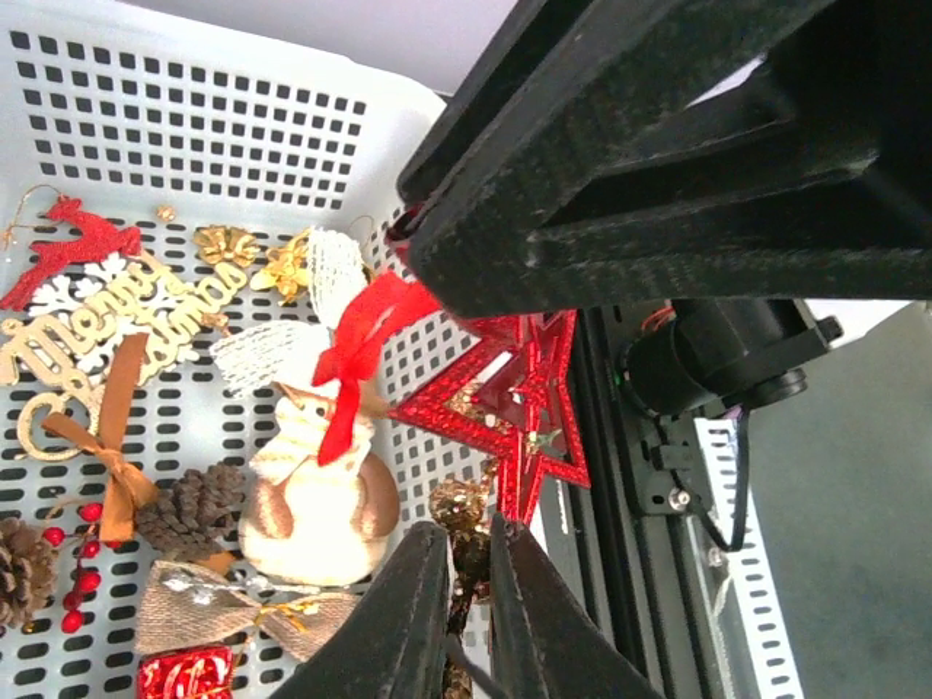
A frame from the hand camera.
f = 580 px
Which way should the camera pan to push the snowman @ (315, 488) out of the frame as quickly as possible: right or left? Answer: right
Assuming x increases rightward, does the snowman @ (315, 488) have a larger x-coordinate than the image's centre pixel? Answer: no
